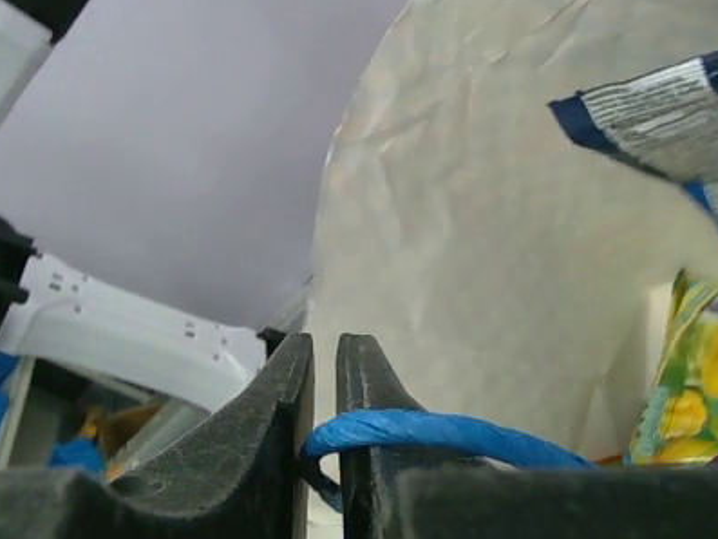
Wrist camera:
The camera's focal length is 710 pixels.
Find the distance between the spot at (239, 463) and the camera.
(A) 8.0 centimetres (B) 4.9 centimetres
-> A
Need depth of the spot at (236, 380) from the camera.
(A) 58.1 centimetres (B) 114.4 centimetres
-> A
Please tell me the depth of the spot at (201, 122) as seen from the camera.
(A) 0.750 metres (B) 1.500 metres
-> A
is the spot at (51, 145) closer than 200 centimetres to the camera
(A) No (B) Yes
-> B
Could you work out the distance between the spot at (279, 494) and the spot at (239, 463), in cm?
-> 0.6 centimetres
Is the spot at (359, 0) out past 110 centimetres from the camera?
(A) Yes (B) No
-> B
